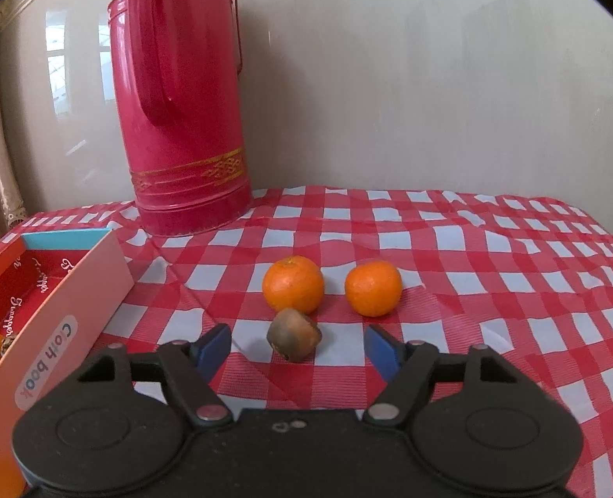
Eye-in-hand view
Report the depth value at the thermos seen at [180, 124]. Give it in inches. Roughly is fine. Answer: 10
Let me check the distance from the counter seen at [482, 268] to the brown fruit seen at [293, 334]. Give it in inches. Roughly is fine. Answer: 7
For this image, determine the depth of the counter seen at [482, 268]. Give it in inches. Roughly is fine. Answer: 9
